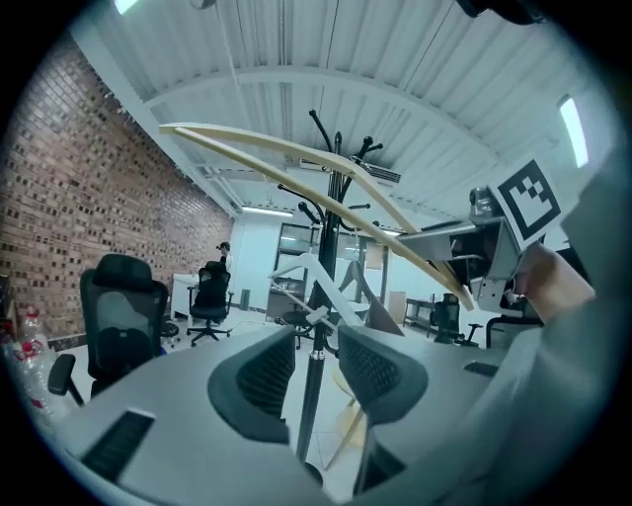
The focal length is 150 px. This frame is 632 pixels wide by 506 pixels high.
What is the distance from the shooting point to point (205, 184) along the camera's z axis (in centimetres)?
299.8

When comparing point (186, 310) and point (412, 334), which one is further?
point (412, 334)

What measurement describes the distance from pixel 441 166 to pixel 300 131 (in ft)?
8.498

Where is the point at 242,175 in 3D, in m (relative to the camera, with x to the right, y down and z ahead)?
(-1.665, -1.666, 3.138)

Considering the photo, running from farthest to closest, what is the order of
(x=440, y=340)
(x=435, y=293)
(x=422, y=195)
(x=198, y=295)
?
(x=435, y=293) → (x=422, y=195) → (x=198, y=295) → (x=440, y=340)

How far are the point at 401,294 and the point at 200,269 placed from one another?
6059 millimetres

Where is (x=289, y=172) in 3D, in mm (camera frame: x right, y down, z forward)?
(-424, -1318, 2497)

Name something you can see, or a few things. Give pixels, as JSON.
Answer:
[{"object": "hanger", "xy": [297, 163]}]

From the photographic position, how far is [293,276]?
524.8 cm

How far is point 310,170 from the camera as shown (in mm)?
2417

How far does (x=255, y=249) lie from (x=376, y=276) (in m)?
4.636

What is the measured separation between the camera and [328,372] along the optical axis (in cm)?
194.6

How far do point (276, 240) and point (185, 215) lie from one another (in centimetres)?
295.2

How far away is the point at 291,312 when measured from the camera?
314.2 centimetres

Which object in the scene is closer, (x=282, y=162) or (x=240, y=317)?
(x=282, y=162)

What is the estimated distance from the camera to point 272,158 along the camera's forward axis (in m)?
2.671

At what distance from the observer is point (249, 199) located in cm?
454.2

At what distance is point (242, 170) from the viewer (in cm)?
315.9
